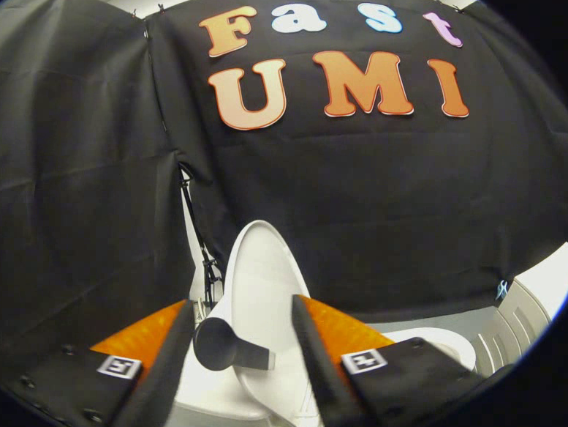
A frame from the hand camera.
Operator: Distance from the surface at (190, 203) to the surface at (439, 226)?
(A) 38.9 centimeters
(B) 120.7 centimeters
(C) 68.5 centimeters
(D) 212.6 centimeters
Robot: B
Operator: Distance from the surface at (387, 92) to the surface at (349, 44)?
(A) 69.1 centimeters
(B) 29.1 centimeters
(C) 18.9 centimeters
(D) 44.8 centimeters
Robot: B
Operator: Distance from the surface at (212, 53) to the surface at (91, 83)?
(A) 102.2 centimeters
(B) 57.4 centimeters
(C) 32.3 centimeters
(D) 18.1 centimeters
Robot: B
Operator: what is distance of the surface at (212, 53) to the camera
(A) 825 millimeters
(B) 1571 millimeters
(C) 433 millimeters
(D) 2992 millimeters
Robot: A
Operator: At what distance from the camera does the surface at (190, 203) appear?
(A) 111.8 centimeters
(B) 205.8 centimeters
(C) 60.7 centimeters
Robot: A
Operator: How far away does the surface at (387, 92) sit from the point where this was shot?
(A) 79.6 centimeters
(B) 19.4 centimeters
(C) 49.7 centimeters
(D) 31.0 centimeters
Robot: A
